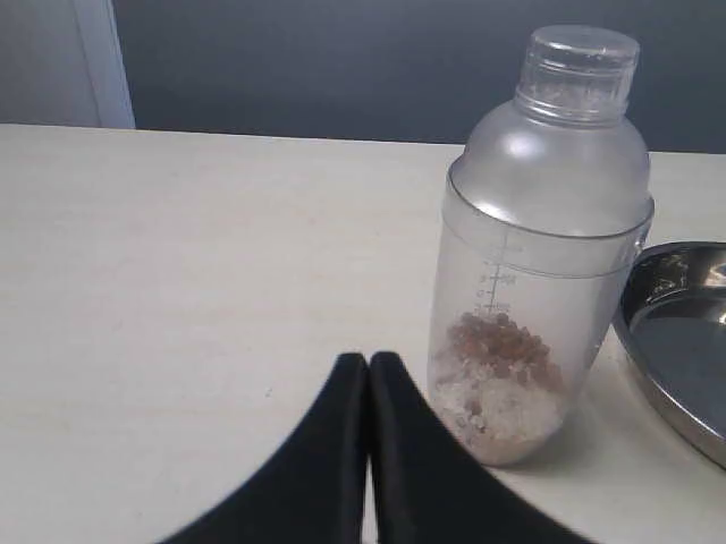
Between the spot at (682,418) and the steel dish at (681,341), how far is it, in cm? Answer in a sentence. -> I get 10.7 centimetres.
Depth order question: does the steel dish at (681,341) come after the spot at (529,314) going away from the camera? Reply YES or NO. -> YES
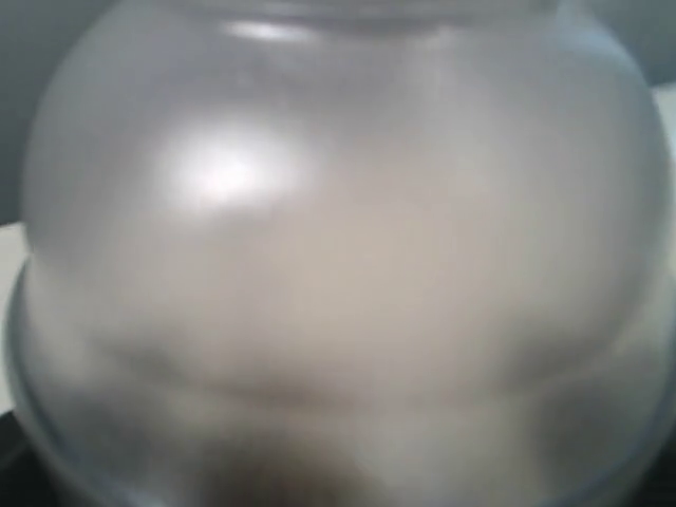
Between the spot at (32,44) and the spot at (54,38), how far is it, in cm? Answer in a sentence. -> I get 2.9 centimetres.
